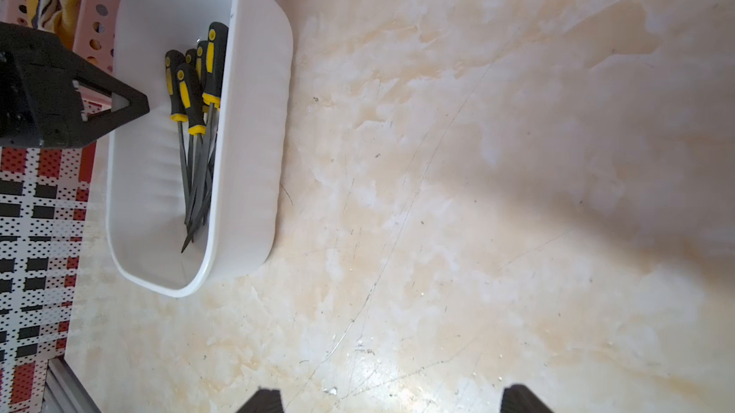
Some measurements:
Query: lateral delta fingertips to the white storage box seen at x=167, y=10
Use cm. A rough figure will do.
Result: 20 centimeters to the left
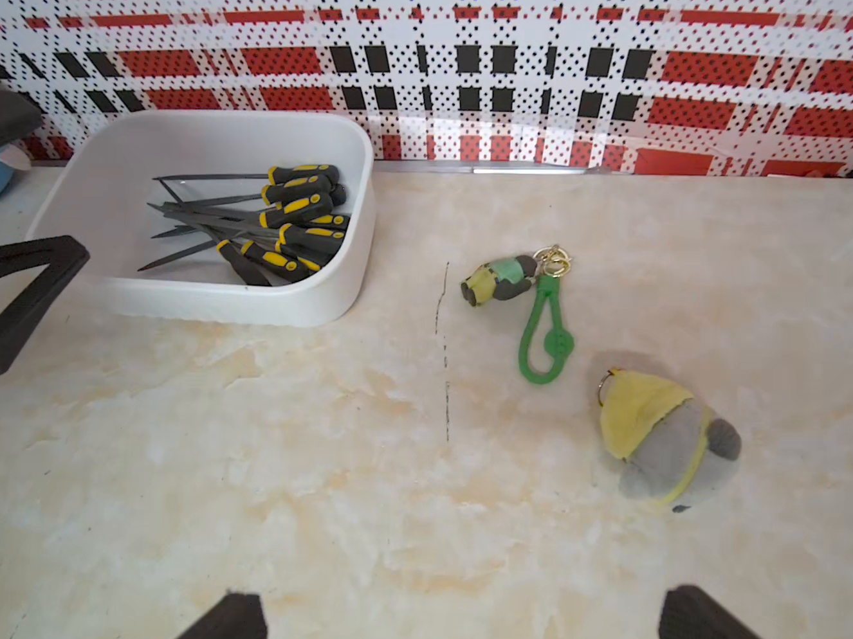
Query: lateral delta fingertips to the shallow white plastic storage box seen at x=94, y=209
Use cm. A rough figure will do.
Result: 31 centimeters to the left
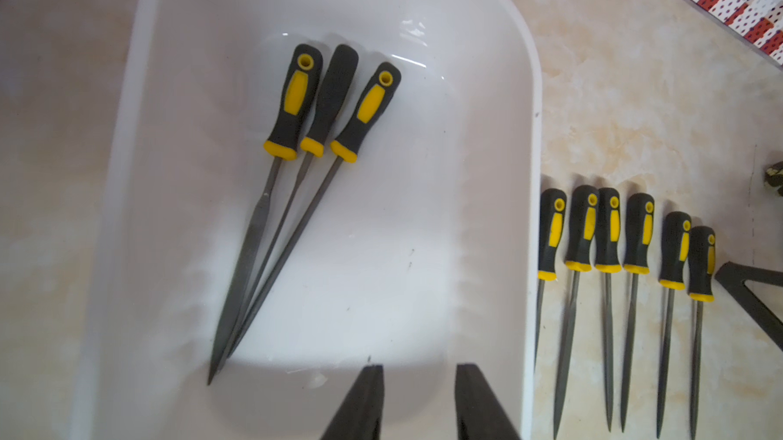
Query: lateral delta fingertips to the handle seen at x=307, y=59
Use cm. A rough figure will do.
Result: 6 centimeters to the left
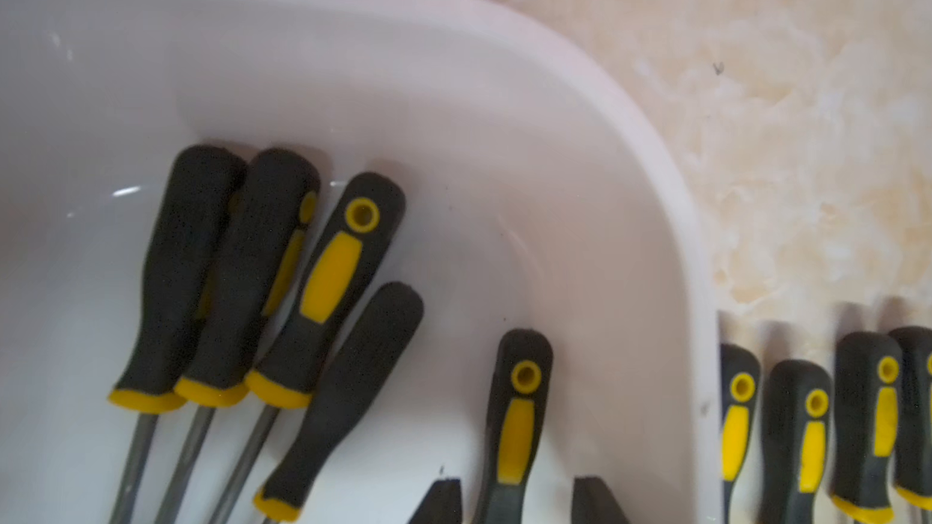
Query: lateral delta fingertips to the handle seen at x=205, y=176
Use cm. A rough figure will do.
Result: 7 centimeters to the left
